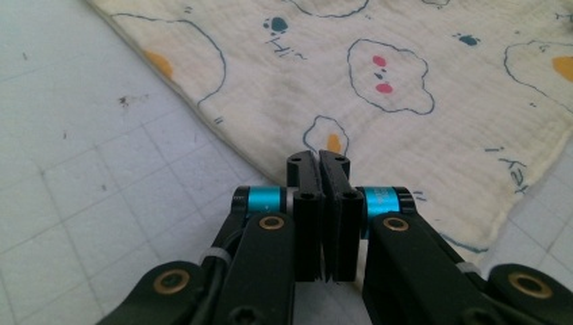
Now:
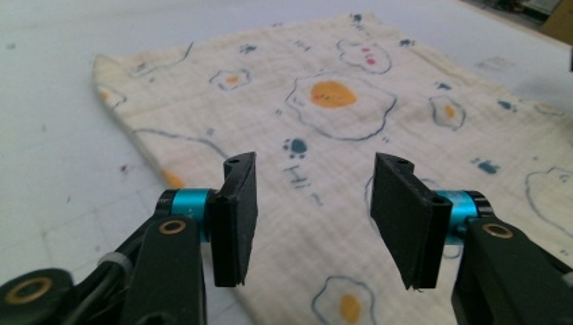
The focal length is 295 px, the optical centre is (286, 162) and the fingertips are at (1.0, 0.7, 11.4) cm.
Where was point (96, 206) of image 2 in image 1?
[97, 142]
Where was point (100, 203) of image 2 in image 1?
[101, 139]
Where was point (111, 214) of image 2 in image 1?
[114, 150]
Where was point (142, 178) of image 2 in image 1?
[145, 109]
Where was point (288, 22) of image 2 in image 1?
out of view
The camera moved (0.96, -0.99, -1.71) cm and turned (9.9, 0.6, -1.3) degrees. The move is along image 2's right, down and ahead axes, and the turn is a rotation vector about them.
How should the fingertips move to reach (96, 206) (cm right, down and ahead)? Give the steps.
In image 1: (97, 142)
Lens distortion: small
Corrected for the turn = (97, 142) rotated by (-9.9, -0.6, 1.3) degrees = (92, 189)
Disparity in y = 189 - 206 = -17 px
Pixels from centre = 189 - 162 = 27 px
Depth = (focal length * move down - pixels from centre * move ahead) / disparity = (295 * (-0.99) - 27 * (-1.71)) / (-17) = (-292.05 - (-46.17)) / (-17) = -245.88 / (-17) = 14.5 cm
Right of the camera ~ -9.5 cm
Down from the camera ~ 2.2 cm
From the fingertips = (right, down, depth) - fingertips = (-9.5, 2.2, 14.5) - (1.0, 0.7, 11.4) = (-10.5, 1.5, 3.1) cm
Is that point where the fingertips would close? no
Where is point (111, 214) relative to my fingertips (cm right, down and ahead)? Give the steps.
In image 1: (114, 150)
Lens distortion: small
Corrected for the turn = (114, 150) rotated by (-9.9, -0.6, 1.3) degrees = (108, 197)
Disparity in y = 197 - 214 = -17 px
Pixels from centre = 197 - 162 = 35 px
Depth = (focal length * move down - pixels from centre * move ahead) / disparity = (295 * (-0.99) - 35 * (-1.71)) / (-17) = (-292.05 - (-59.85)) / (-17) = -232.2 / (-17) = 13.7 cm
Right of the camera = (x - centre x) * depth / focal length = (111 - 286) * 13.7 / 295 = -8.1 cm
Down from the camera = (y - centre y) * depth / focal length = (214 - 162) * 13.7 / 295 = 2.4 cm
From the fingertips = (right, down, depth) - fingertips = (-8.1, 2.4, 13.7) - (1.0, 0.7, 11.4) = (-9.1, 1.7, 2.3) cm
Is that point where the fingertips would close? no
